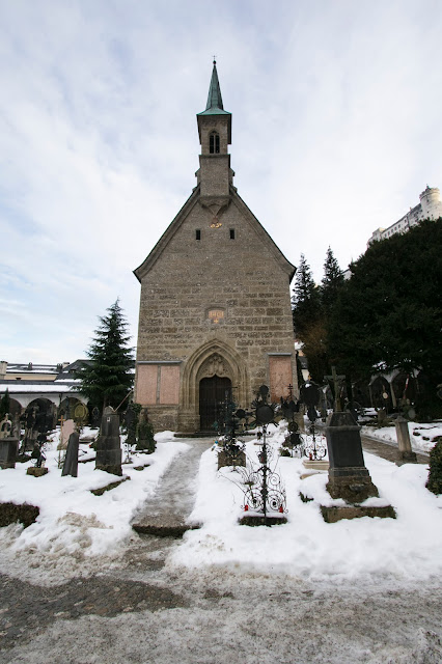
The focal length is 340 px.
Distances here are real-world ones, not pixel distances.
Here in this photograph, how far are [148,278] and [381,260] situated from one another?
12.2 meters

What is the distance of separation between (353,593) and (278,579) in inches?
29.1

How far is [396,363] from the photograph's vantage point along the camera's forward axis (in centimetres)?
1712

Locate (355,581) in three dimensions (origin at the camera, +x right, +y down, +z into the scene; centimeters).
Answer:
(139, 258, 355)

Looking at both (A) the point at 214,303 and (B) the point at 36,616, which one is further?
(A) the point at 214,303

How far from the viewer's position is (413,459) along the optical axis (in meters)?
8.34

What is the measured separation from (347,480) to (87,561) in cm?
362

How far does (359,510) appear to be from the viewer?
4.65m

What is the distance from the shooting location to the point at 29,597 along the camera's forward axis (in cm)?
342

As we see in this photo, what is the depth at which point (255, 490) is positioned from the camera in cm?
594

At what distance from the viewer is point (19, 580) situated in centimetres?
377

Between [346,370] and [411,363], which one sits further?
[346,370]

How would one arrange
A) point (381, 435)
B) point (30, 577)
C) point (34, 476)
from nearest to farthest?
point (30, 577) → point (34, 476) → point (381, 435)

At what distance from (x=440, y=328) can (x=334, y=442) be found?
13847 millimetres

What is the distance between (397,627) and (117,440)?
5723mm

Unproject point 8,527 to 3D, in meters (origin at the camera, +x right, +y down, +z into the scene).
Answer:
(-3.11, 2.87, 5.03)

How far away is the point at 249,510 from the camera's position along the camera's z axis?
487cm

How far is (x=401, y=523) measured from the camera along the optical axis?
4469 millimetres

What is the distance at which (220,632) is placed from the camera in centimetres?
275

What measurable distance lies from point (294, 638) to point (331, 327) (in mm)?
18667

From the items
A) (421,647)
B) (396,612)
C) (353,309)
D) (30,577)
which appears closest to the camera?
(421,647)

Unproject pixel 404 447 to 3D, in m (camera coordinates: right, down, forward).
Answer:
(4.51, 2.85, 8.45)

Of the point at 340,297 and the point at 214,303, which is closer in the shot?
the point at 214,303
